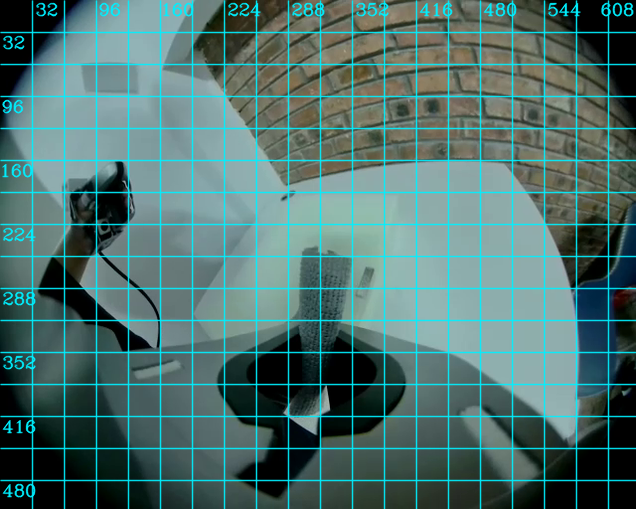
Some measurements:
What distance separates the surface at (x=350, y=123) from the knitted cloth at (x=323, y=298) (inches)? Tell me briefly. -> Roughly 18.8 in.
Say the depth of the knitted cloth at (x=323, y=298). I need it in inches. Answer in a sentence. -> The knitted cloth at (x=323, y=298) sits about 2.9 in away.
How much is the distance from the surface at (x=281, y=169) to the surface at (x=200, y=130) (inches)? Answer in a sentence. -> I get 13.4 in.
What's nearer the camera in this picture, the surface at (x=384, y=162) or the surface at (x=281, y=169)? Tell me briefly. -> The surface at (x=384, y=162), I think.
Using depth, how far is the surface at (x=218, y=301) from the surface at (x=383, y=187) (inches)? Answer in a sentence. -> I'd say 20.6 in.
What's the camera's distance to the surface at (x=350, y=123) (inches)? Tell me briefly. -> Approximately 13.6 in.
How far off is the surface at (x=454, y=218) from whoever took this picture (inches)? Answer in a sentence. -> I'd estimate 8.6 in.
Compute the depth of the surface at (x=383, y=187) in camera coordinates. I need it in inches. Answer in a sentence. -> It's about 13.9 in away.
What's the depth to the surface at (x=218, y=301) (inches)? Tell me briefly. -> Maybe 13.3 in.
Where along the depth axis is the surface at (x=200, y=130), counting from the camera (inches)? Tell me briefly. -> 13.1 in from the camera.
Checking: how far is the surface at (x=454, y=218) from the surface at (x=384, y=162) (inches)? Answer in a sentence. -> They're about 11.2 in apart.
